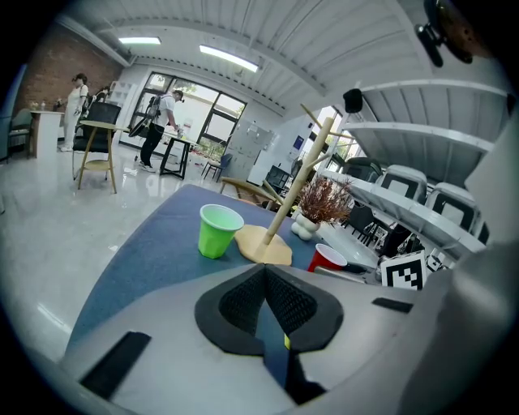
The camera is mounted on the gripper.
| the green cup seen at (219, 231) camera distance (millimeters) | 170 |
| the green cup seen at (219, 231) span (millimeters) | 94 |
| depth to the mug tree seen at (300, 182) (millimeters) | 252 |
